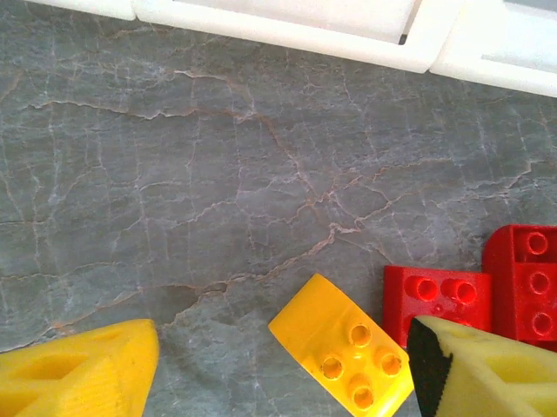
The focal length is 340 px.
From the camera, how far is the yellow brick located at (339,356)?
0.130 meters
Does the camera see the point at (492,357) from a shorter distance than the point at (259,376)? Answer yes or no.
Yes
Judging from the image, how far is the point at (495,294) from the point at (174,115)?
0.163 meters
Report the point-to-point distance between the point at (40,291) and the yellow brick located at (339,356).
0.126 meters
